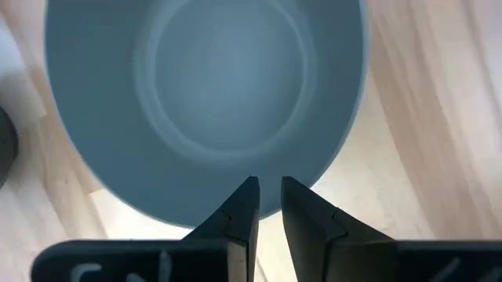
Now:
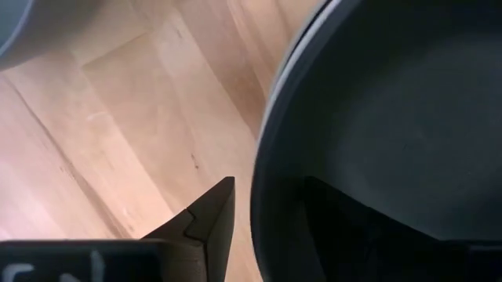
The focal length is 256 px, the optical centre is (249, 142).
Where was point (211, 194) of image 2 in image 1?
on the gripper
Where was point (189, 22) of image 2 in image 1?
[433, 223]
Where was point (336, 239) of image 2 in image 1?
on the gripper
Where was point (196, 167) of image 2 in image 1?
out of view
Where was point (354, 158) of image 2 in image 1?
out of view
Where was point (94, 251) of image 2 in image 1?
on the gripper
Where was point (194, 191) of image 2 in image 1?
out of view
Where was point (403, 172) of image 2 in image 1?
out of view
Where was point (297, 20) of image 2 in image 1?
out of view
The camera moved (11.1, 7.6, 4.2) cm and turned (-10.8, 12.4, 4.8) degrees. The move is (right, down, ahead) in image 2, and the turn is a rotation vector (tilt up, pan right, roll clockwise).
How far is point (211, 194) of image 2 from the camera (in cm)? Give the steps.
Same point in image 1: it moves with the camera, so can't triangulate
Depth ~ 8.4 cm
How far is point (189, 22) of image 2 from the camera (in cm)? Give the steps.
Same point in image 1: (433, 223)
Lens distortion: small
Without the rotation = (433, 223) rotated by (10.8, -12.4, -4.8) degrees = (358, 155)
Parallax in x = 358 - 189 = 169 px
Pixels from centre = 358 - 249 = 109 px
Depth = (focal length * move right - pixels from centre * move ahead) / parallax = (256 * 11.1 - 109 * 4.2) / 169 = (2841.6 - 457.8) / 169 = 2383.8 / 169 = 14.1 cm
